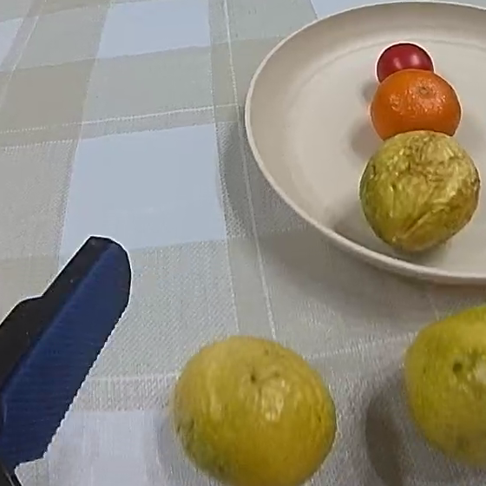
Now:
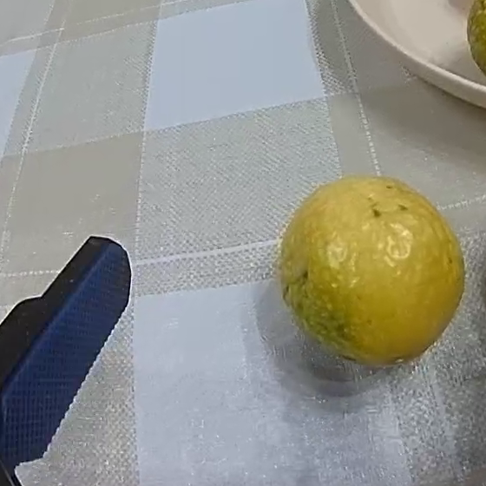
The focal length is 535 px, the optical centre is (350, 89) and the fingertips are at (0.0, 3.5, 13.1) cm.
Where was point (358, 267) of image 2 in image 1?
[235, 423]
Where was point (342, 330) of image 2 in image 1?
[223, 470]
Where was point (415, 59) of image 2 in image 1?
[306, 217]
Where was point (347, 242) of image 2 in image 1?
[226, 402]
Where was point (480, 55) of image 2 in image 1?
[369, 216]
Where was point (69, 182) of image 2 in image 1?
out of view
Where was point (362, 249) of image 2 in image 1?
[238, 409]
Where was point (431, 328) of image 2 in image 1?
[300, 475]
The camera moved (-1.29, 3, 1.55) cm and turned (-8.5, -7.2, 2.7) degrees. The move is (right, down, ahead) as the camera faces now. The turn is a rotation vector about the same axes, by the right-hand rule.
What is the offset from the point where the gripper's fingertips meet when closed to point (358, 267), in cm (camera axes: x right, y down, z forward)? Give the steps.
Match in image 1: (235, 423)
Lens distortion: too large to triangulate
Depth by eye ≈ 12.1 cm
Right of the camera ≈ 0.2 cm
Down from the camera ≈ 4.2 cm
From the fingertips = (right, down, depth) - fingertips = (0.2, 4.2, 12.1) - (0.0, 3.5, 13.1) = (0.2, 0.7, -1.0) cm
Between the fingers? yes
